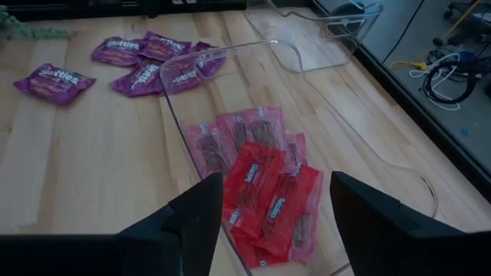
(1) How far left or right of the fingertips is the red candy packet near column 249, row 185?
Solution: 8 mm to the left.
(2) How far left or right of the fingertips is the purple candy packet near column 140, row 83?
Solution: 175 mm to the left.
(3) Is the gripper going to be short of the red candy packet near column 249, row 185 even after moving 62 mm in the direction it points?
Solution: Yes.
(4) For alignment with the red candy packet near column 249, row 185, how much vertical motion in the tool frame does the gripper need?
Solution: 91 mm down.
(5) Looking down the gripper's axis, how far ahead of the tips is the purple candy packet near column 140, row 83?
Solution: Approximately 292 mm.
